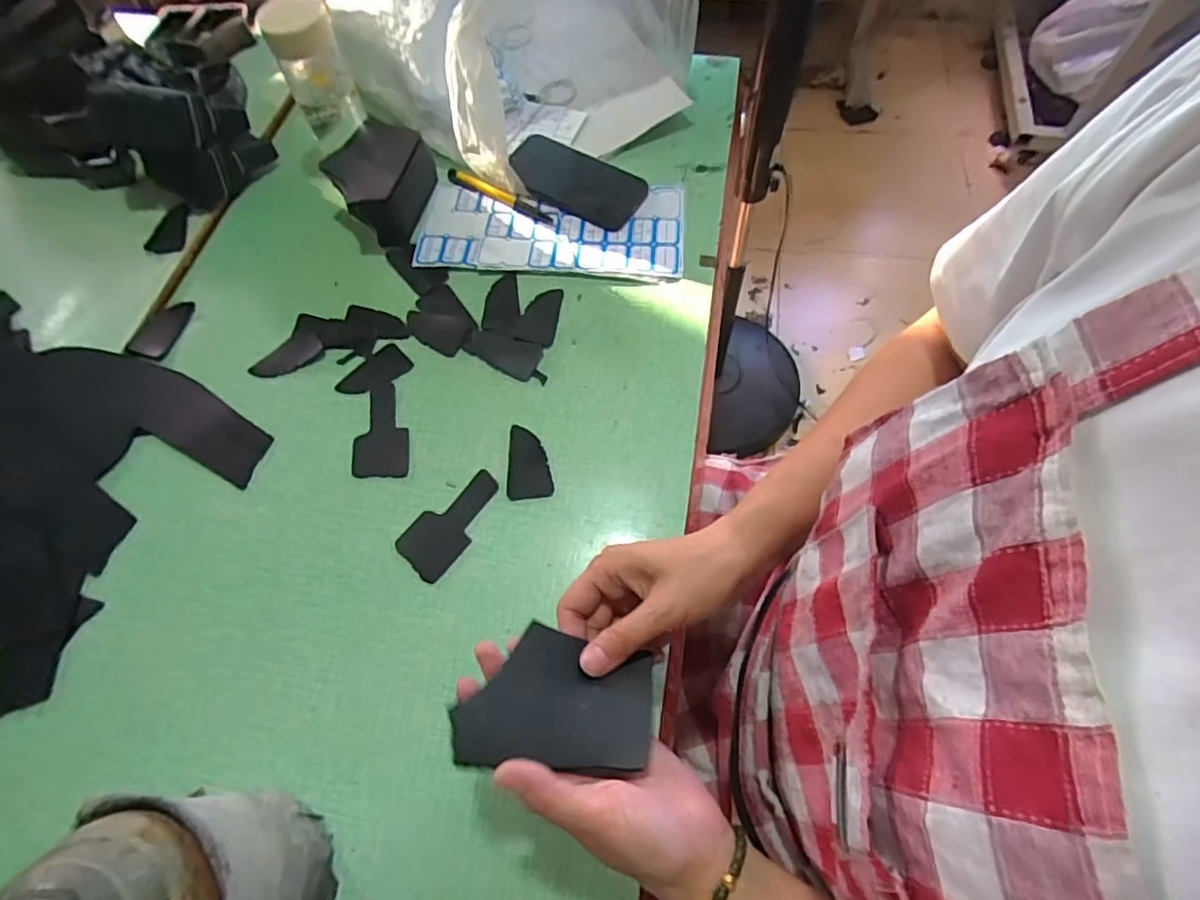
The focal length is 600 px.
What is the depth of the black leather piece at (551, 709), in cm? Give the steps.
Edge pixels: (447, 712), (653, 712)
Physical size parallel to the image plane: about 11.5 cm
Size in pixels = 653 - 447 = 206 px
Distance = focal length * physical size / size in pixels = 600 * 11.5 / 206 = 33.5 cm
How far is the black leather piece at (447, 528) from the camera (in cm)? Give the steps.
Edge pixels: (496, 480), (410, 566)
Physical size parallel to the image plane: about 9.4 cm
Size in pixels = sqrt((496 - 410)^2 + (566 - 480)^2) = 122 px
Distance = focal length * physical size / size in pixels = 600 * 9.4 / 122 = 46.2 cm
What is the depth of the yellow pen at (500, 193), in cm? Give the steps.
Edge pixels: (447, 172), (553, 220)
Physical size parallel to the image plane: about 12.1 cm
Size in pixels = sqrt((553 - 447)^2 + (220 - 172)^2) = 116 px
Distance = focal length * physical size / size in pixels = 600 * 12.1 / 116 = 62.6 cm
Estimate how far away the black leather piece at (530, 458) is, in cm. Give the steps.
Edge pixels: (519, 425), (519, 501)
Physical size parallel to the image plane: about 6.2 cm
Size in pixels = 501 - 425 = 76 px
Distance = focal length * physical size / size in pixels = 600 * 6.2 / 76 = 48.9 cm
